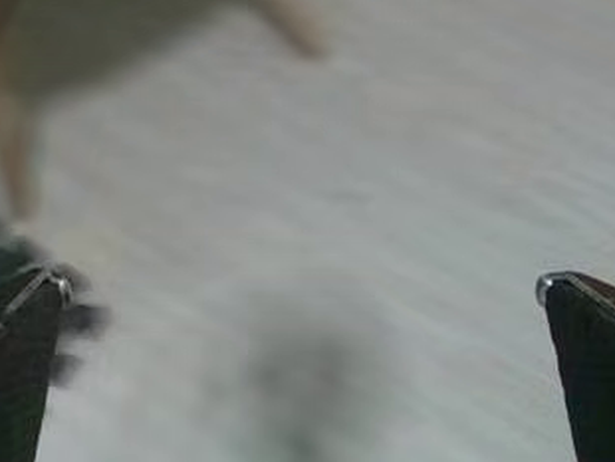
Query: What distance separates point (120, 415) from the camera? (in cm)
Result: 80.4 centimetres
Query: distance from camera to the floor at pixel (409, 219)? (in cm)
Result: 84.6 centimetres
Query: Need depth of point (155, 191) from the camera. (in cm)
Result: 86.8 centimetres
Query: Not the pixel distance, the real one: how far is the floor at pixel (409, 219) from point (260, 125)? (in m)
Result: 0.191 metres
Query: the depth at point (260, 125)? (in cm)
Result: 88.5 centimetres
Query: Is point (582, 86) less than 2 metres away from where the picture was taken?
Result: Yes
